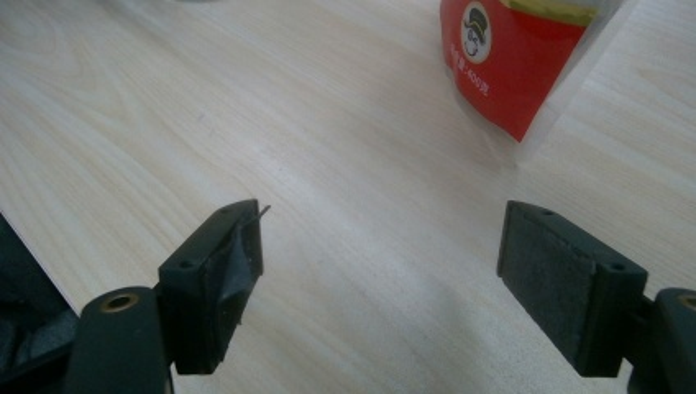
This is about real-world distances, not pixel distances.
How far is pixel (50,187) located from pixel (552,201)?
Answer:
Just about 21.7 cm.
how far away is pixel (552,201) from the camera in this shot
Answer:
It's about 14.5 cm away.
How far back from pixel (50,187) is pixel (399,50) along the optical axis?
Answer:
Approximately 3.6 cm.
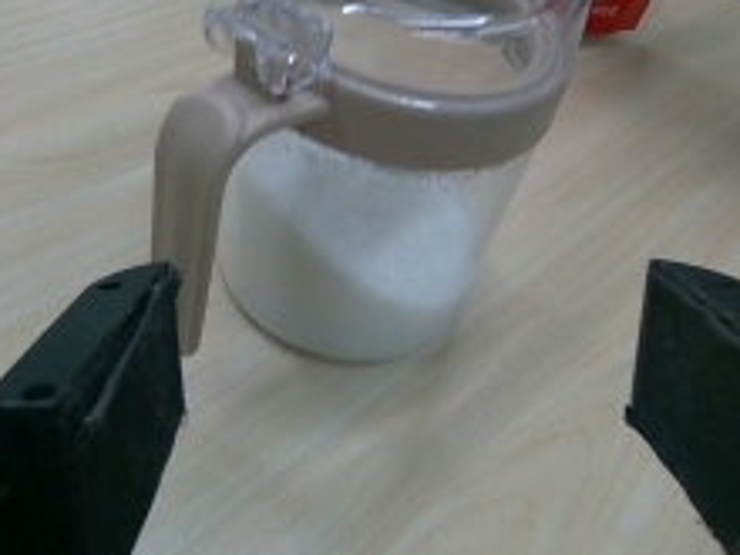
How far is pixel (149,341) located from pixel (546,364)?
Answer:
Just about 16.6 cm.
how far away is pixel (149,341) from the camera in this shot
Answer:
It's about 8.7 cm away.
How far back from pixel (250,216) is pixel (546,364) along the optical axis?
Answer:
Approximately 4.3 cm.
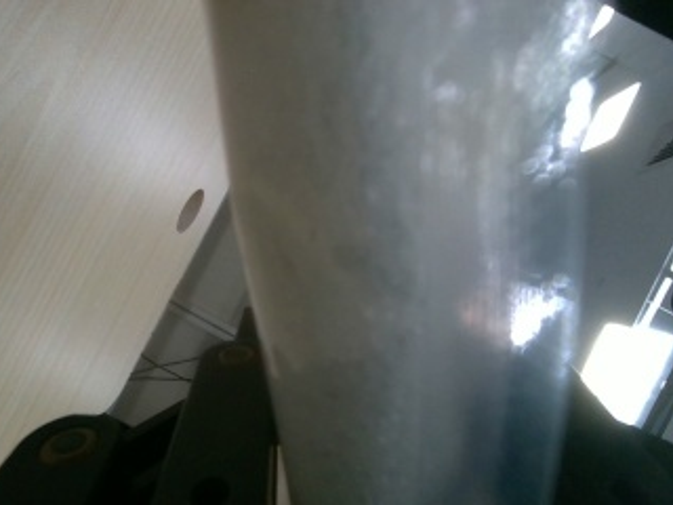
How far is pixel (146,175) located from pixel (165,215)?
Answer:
Just about 8.0 cm.
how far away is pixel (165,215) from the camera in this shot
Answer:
It's about 41.4 cm away.
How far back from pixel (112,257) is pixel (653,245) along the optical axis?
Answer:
Approximately 224.1 cm.
